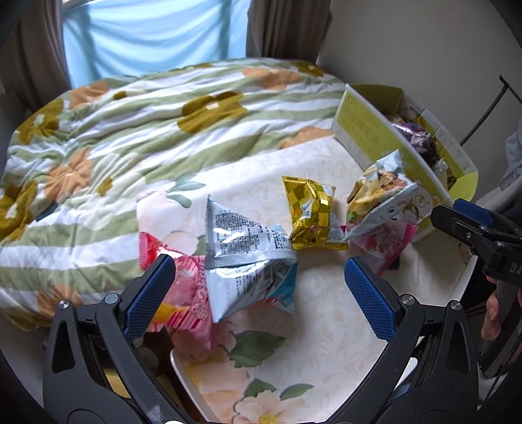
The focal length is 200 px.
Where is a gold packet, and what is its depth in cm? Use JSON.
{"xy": [310, 212], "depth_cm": 24.6}
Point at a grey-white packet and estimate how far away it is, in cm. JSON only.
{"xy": [378, 189], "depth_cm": 21.3}
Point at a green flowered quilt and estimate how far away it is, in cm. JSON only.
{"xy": [130, 137], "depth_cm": 58.9}
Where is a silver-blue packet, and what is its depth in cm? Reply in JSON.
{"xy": [248, 258], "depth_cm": 17.2}
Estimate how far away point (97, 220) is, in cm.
43.1
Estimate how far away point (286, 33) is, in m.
1.05
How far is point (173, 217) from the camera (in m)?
0.27
